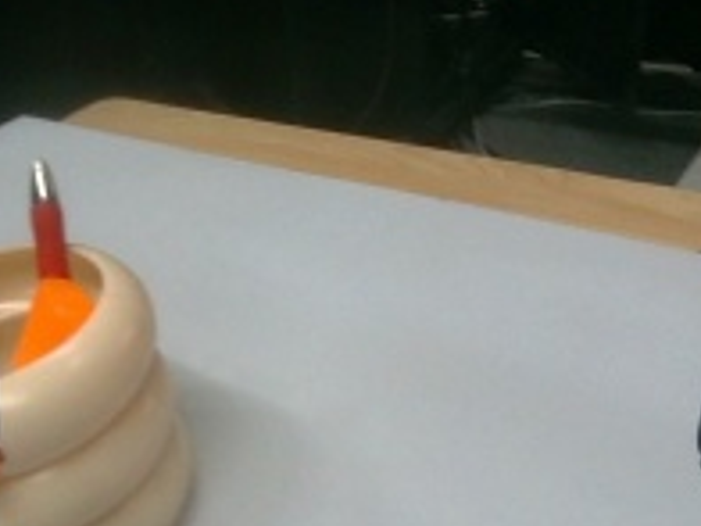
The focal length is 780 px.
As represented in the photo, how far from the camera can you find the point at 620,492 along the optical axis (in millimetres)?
292

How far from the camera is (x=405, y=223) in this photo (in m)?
0.458

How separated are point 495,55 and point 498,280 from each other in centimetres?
175.7

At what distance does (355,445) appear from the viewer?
1.041 ft

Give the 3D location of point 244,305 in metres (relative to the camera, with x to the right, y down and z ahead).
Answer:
(-0.055, 0.022, 0.401)

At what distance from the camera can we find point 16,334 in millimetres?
292

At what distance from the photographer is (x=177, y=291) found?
0.418 meters

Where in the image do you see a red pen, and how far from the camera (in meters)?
[48, 227], 0.264 meters

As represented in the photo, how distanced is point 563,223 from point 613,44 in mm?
1406

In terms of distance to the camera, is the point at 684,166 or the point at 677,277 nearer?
the point at 677,277

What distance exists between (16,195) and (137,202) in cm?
10.0

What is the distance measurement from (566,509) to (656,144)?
5.567ft

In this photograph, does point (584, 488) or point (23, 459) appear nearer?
point (23, 459)

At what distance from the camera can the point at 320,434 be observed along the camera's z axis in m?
0.323

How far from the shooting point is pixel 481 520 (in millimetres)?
284

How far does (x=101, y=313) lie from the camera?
0.239 m

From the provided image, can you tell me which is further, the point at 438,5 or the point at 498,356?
the point at 438,5

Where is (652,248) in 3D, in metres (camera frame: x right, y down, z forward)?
(0.153, -0.007, 0.416)
